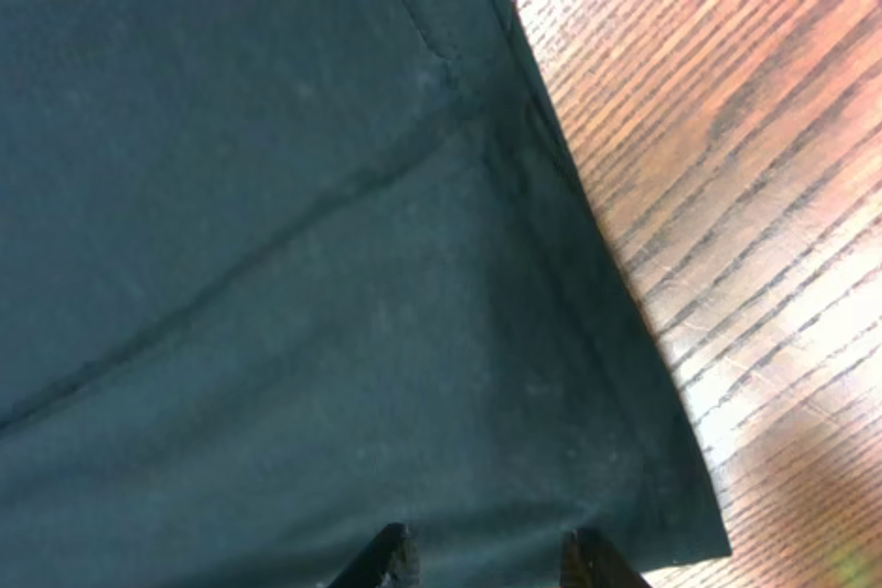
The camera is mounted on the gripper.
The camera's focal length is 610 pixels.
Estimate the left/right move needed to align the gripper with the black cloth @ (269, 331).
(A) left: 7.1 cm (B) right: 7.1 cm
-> A
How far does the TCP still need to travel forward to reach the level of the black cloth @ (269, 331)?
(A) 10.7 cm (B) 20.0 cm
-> A
